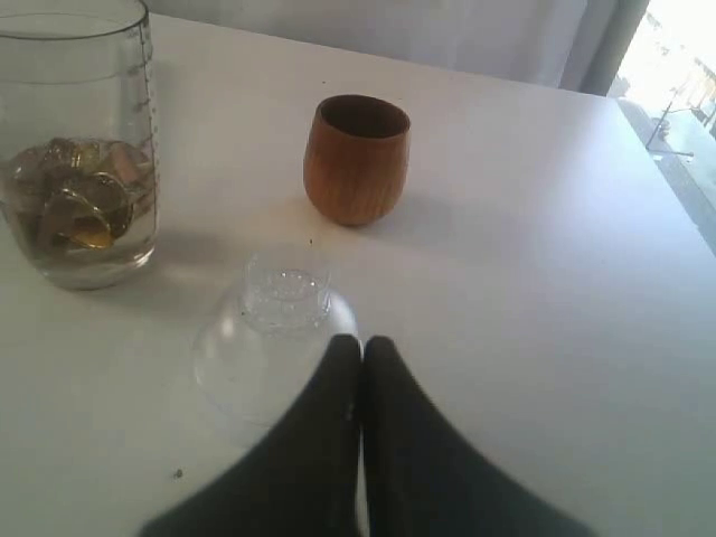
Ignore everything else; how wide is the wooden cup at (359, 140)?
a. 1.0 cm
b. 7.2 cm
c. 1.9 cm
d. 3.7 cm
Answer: b
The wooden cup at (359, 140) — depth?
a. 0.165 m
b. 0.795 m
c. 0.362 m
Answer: c
